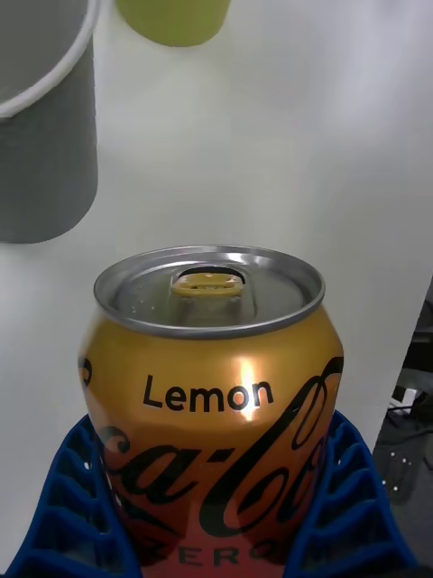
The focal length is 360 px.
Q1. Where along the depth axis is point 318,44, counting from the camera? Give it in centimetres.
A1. 54.1 centimetres

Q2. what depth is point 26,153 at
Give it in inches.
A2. 9.2 inches

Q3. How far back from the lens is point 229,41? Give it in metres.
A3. 0.505 metres

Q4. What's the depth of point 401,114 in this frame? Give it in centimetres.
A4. 54.9 centimetres

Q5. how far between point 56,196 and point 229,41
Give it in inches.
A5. 14.7 inches

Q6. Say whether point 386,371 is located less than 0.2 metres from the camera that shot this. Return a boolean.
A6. false

